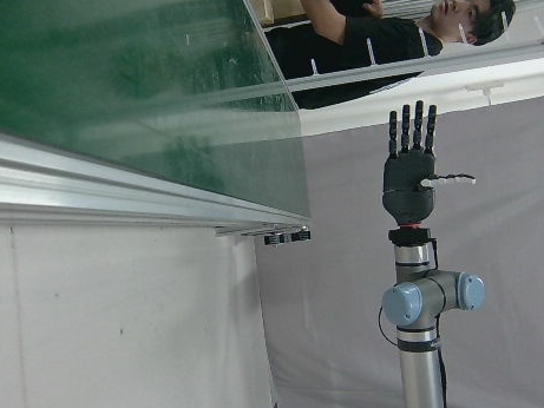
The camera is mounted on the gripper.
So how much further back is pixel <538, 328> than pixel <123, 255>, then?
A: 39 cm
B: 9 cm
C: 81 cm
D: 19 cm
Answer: C
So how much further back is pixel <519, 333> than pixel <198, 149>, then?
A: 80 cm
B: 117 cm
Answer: B
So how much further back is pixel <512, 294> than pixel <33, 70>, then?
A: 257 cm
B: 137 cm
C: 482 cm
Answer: B
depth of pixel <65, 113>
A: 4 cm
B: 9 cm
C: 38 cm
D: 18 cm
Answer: D
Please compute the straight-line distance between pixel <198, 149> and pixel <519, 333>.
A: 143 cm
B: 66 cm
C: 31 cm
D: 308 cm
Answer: A
